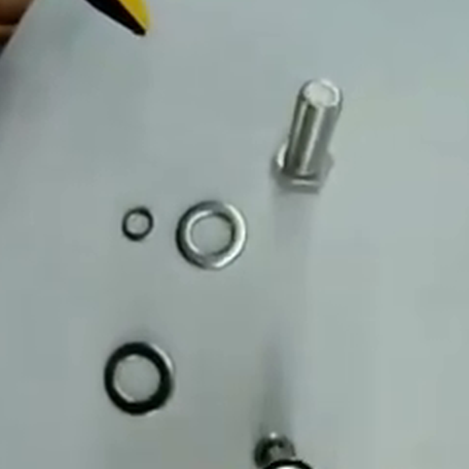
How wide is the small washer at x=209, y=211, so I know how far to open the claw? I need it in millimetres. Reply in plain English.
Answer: Something like 35 millimeters.
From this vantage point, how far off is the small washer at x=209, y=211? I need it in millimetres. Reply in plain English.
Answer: Close to 212 millimeters.
